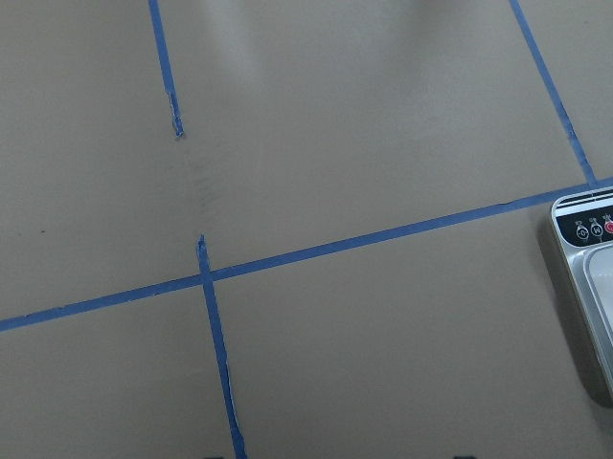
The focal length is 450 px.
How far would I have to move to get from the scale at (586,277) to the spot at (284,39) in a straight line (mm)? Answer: 383 millimetres
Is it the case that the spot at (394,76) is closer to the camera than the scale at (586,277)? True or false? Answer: false
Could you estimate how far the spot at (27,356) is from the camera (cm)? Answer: 40.3 centimetres
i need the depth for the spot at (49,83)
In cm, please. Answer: 46.8 centimetres
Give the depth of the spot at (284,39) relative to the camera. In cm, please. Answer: 48.7 centimetres
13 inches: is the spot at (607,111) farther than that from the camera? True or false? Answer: true
